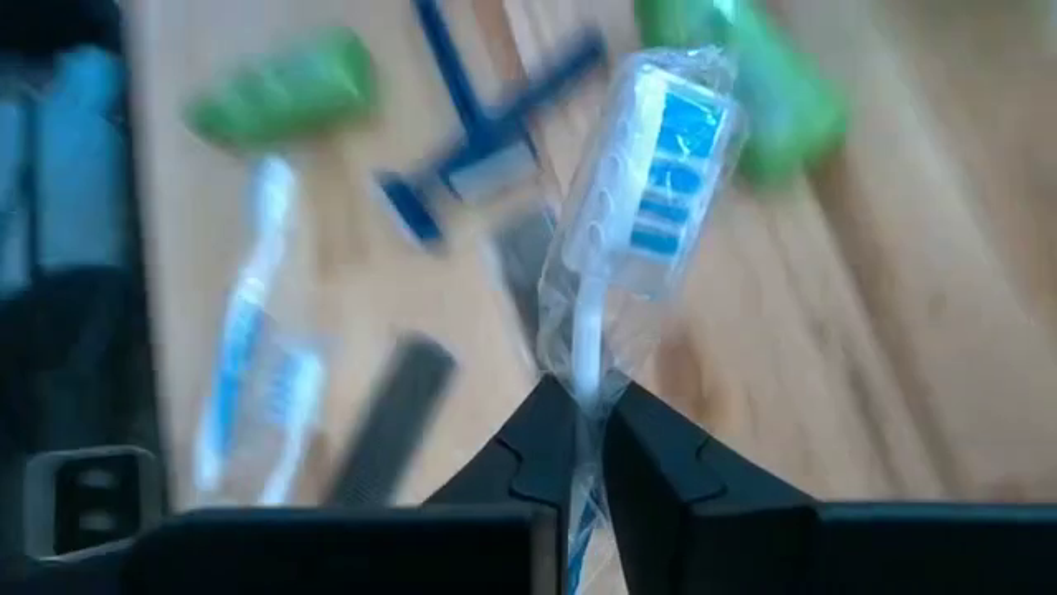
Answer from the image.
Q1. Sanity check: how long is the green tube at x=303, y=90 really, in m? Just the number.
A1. 0.100

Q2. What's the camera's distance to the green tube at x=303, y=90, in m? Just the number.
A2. 0.244

